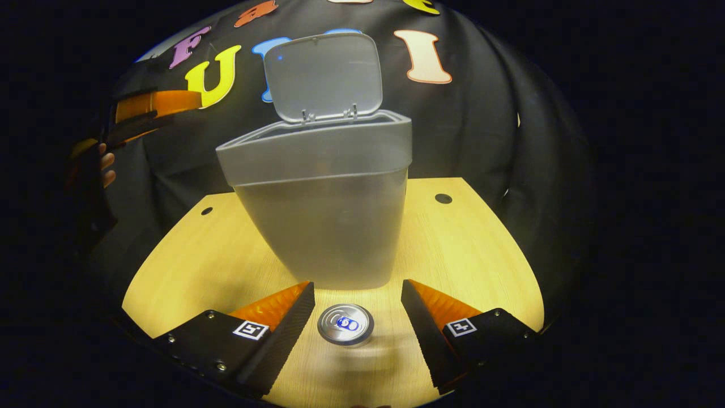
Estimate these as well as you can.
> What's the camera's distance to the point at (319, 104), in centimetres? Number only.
25.7
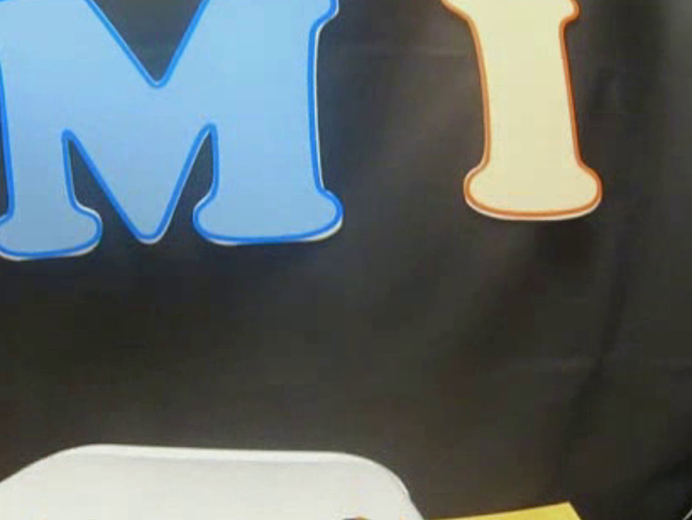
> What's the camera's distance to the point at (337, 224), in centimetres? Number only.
48.7
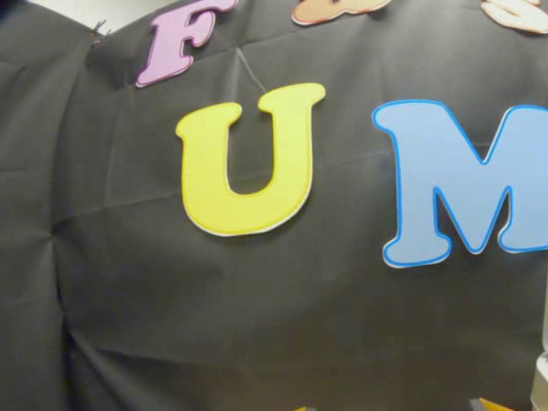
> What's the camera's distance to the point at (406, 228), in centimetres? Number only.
55.1
